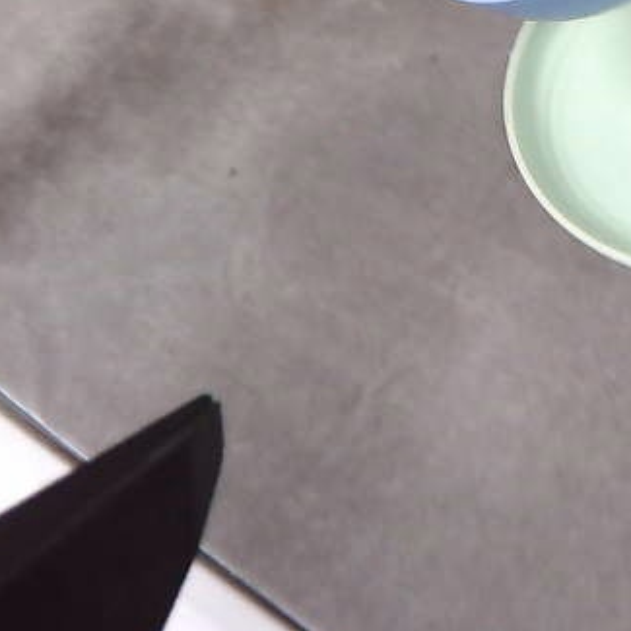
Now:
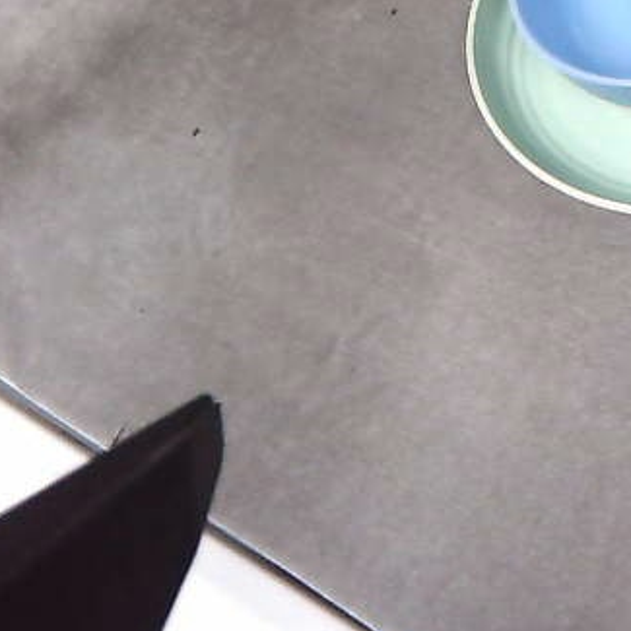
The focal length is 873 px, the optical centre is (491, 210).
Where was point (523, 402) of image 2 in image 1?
[550, 466]
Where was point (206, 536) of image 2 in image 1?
[223, 588]
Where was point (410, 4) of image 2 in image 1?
[450, 52]
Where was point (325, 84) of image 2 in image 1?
[362, 129]
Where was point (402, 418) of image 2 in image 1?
[426, 475]
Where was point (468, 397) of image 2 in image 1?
[494, 457]
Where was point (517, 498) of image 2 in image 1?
[540, 566]
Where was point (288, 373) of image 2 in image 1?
[312, 423]
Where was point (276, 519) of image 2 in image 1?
[294, 574]
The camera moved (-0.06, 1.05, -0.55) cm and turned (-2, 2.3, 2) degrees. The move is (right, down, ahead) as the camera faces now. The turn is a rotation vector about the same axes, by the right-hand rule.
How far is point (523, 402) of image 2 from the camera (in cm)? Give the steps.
In image 1: (550, 466)
Lens distortion: small
With the camera's turn undone = (550, 466) rotated by (2, -2.3, -2) degrees = (523, 431)
Shift in y = 431 − 402 = 29 px
Pixels from centre = 431 − 210 = 221 px
Depth = (focal length × move down − pixels from centre × move ahead) ÷ shift = (873 × 1.05 − 221 × (-0.55)) ÷ 29 = (916.65 − (-121.55)) ÷ 29 = 1038.2 ÷ 29 = 35.8 cm
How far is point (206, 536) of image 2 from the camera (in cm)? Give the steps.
In image 1: (223, 588)
Lens distortion: small
With the camera's turn undone = (223, 588) rotated by (2, -2.3, -2) degrees = (201, 567)
Shift in y = 567 − 536 = 31 px
Pixels from centre = 567 − 210 = 357 px
Depth = (focal length × move down − pixels from centre × move ahead) ÷ shift = (873 × 1.05 − 357 × (-0.55)) ÷ 31 = (916.65 − (-196.35)) ÷ 31 = 1113 ÷ 31 = 35.9 cm
